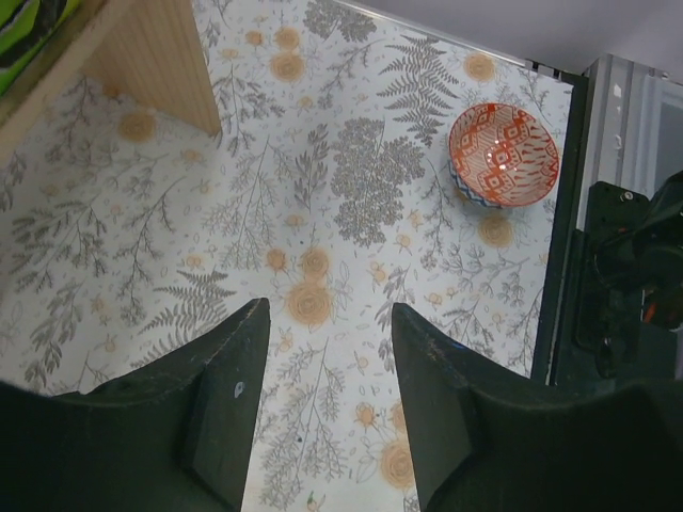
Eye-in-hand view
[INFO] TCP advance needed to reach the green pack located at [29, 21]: 12 cm
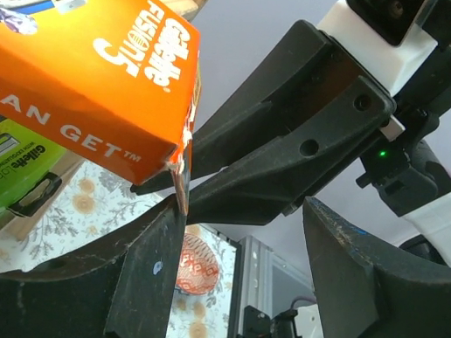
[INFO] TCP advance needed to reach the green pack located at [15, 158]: 9 cm
